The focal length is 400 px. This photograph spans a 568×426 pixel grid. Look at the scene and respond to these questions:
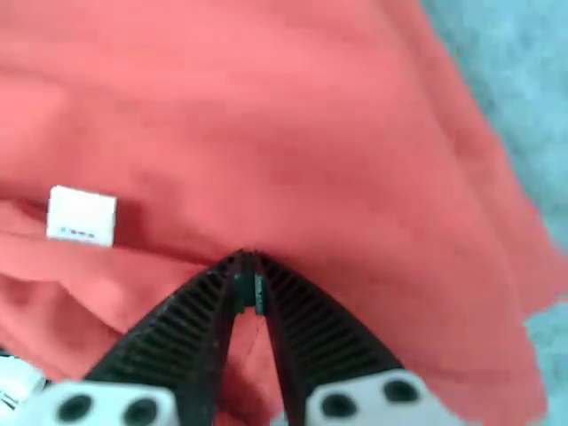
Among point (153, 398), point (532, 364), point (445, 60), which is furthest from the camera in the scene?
point (532, 364)

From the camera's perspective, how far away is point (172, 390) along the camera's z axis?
7.7cm

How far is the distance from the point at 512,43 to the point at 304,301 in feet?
0.262

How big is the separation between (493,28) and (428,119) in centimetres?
2.5

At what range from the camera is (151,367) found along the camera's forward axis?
0.084 m

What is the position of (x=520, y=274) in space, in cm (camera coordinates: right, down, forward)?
(7.4, 2.1, 12.5)

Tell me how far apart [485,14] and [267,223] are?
81 mm

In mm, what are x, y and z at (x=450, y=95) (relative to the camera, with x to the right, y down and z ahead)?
(44, -29, 104)

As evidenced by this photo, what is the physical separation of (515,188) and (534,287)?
3.6cm

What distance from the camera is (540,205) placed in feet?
0.381

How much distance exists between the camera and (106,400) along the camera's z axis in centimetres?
7.3

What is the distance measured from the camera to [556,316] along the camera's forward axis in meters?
0.139

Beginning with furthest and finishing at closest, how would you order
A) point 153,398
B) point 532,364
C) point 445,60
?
point 532,364, point 445,60, point 153,398

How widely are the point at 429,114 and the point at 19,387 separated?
26.0cm

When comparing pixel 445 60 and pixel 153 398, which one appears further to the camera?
pixel 445 60

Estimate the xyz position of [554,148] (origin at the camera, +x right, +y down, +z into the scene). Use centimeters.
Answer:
(7.2, -1.5, 10.6)

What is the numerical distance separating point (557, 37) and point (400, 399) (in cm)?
8.6

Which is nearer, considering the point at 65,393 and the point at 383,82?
the point at 65,393

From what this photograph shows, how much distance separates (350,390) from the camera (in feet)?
0.255

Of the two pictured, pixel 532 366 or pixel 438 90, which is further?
pixel 532 366

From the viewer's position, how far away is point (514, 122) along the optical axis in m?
0.104

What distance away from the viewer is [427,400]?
7.5 centimetres

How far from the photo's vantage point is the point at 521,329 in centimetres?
13.3
